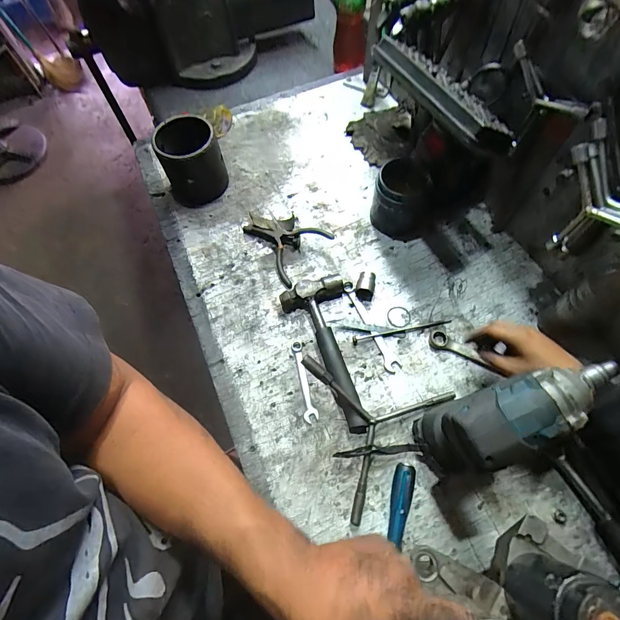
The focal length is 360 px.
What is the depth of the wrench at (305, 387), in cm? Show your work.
Edges: (296, 341), (311, 423)
Actual size parallel to the image plane: about 12.8 cm
Apparent size = sqrt((311 - 296)^2 + (423 - 341)^2) = 83 px
Depth = focal length * actual size / apparent size = 360 * 12.8 / 83 = 55.5 cm
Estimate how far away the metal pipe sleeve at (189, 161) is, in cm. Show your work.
Edges: (173, 116), (211, 202)
Actual size parallel to the image plane: about 17.6 cm
Apparent size = sqrt((211 - 173)^2 + (202 - 116)^2) = 94 px
Depth = focal length * actual size / apparent size = 360 * 17.6 / 94 = 67.4 cm
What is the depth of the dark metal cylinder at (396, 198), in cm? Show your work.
Edges: (400, 158), (400, 239)
Actual size parallel to the image plane: about 14.4 cm
Apparent size = 239 - 158 = 81 px
Depth = focal length * actual size / apparent size = 360 * 14.4 / 81 = 64.0 cm
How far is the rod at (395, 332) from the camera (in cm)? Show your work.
Edges: (352, 342), (450, 320)
Actual size parallel to the image plane: about 16.3 cm
Apparent size = sqrt((450 - 352)^2 + (342 - 320)^2) = 100 px
Depth = focal length * actual size / apparent size = 360 * 16.3 / 100 = 58.7 cm
